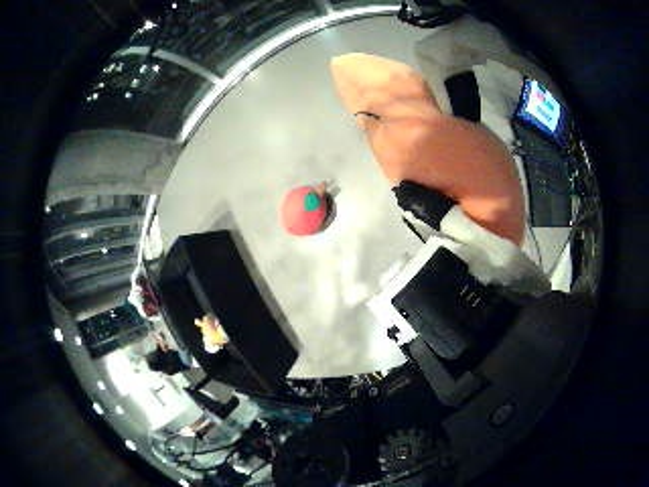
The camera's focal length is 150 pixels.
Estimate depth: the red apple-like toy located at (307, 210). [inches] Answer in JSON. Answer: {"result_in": 8.9}
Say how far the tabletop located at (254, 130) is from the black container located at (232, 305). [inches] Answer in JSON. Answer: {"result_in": 16.4}
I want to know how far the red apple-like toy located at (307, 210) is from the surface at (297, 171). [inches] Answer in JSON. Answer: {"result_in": 4.7}
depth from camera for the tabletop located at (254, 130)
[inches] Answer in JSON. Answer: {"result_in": 12.4}
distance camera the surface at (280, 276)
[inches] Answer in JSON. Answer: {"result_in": 13.2}
